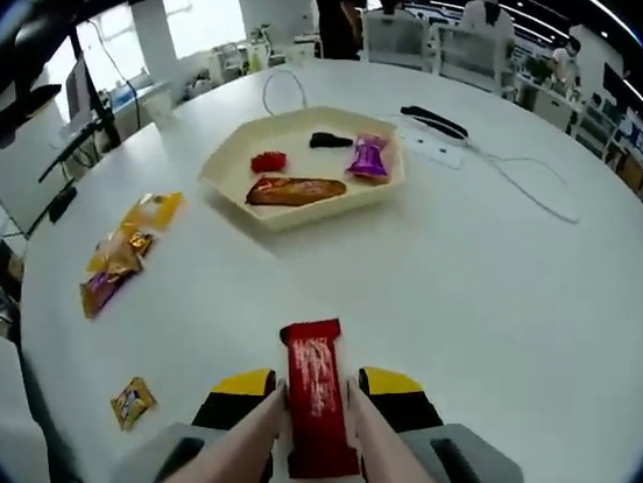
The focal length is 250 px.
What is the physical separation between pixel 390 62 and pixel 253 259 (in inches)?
73.65

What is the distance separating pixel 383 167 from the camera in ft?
0.723

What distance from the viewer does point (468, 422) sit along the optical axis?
9.6cm

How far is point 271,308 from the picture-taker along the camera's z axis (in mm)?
157

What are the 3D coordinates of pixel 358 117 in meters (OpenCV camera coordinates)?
(0.045, -0.153, 0.274)

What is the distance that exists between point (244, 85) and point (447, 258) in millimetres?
694

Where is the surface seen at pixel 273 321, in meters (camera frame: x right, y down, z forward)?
(-0.031, 0.051, 0.151)

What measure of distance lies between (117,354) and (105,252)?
11.1cm

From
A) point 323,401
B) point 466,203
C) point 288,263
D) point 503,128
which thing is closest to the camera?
point 323,401

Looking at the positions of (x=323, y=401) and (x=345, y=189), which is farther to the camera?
(x=345, y=189)

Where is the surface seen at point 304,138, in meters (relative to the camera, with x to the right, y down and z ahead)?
(-0.021, -0.130, 0.290)

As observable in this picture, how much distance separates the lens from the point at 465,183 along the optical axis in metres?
0.231

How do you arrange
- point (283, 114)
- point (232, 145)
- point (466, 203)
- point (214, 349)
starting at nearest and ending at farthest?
point (214, 349) < point (466, 203) < point (232, 145) < point (283, 114)

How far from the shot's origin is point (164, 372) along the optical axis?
12.6cm

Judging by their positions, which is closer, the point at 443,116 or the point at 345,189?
the point at 345,189

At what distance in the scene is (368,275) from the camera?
0.553ft

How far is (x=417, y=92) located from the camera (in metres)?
0.445

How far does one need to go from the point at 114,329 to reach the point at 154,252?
0.276 ft

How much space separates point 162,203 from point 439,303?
10.79 inches

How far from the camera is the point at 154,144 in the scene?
390 millimetres

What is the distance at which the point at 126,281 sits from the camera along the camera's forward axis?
177 mm

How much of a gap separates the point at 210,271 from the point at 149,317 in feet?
0.215

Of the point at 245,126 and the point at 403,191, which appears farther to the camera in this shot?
the point at 245,126
